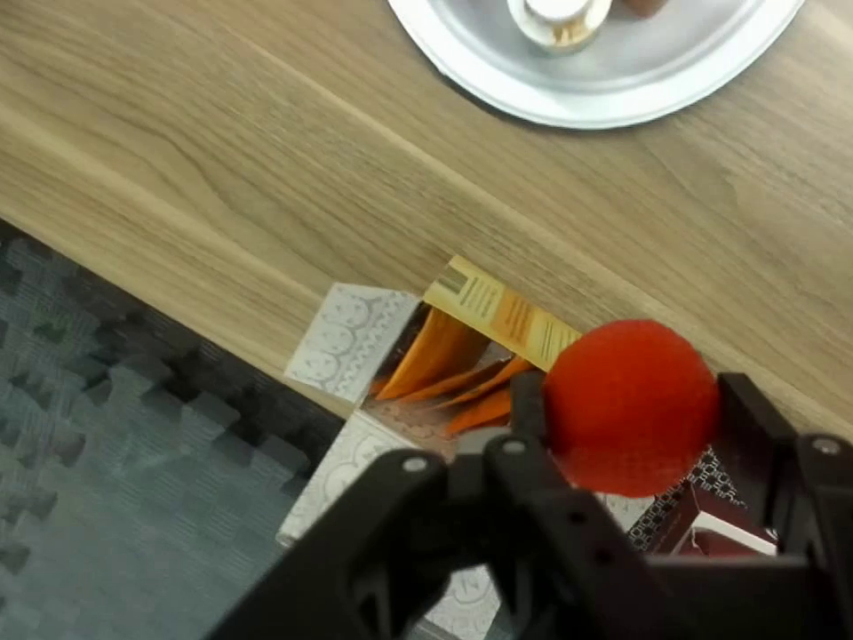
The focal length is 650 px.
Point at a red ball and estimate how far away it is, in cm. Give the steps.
Pixel: (630, 412)
Edges: (626, 320), (639, 498)
Span in pixels = √((639 − 626)² + (498 − 320)²) = 178 px
Real span ≈ 4.4 cm
Depth = focal length × real span ÷ span in pixels = 650 × 4.4 ÷ 178 = 16.1 cm
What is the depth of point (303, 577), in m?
0.090
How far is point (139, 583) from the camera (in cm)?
52.0
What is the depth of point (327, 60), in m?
0.339
